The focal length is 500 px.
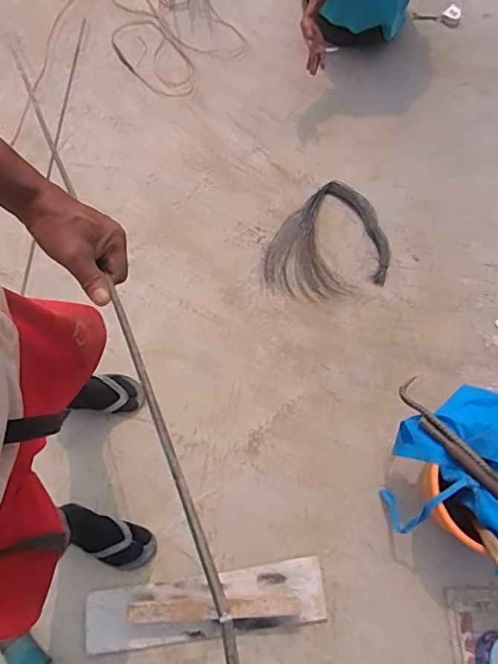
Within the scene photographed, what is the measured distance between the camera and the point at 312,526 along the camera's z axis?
4.449 ft

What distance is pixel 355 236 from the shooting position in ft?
5.79

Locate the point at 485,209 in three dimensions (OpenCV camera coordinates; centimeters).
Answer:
(86.1, -44.7, 182.5)

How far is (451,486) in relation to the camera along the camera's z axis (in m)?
1.16

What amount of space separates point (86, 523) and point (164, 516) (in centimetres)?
20.0

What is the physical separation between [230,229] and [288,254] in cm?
23.2

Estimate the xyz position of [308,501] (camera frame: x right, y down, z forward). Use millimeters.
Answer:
(162, 466, 1376)

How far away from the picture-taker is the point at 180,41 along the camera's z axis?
229.1 centimetres

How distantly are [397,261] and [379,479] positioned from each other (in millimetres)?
745

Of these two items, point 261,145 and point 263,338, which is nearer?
point 263,338

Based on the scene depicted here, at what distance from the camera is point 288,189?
6.085 ft

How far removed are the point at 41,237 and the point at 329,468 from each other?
1.13 meters

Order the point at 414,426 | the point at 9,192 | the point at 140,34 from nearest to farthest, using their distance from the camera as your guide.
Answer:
the point at 9,192 → the point at 414,426 → the point at 140,34

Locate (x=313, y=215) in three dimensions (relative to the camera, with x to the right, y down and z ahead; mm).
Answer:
(235, -427, 1830)

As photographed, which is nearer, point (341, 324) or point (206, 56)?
point (341, 324)

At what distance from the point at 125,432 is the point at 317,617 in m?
0.70

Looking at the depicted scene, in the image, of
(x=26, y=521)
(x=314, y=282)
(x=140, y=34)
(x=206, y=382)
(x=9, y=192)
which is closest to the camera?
(x=9, y=192)

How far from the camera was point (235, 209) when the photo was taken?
1.81m

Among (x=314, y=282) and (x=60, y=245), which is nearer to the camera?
(x=60, y=245)

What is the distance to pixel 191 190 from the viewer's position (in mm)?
1840

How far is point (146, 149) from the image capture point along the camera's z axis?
1.94 meters

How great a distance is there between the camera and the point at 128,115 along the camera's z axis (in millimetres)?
2046

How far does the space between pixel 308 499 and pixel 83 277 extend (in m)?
1.08
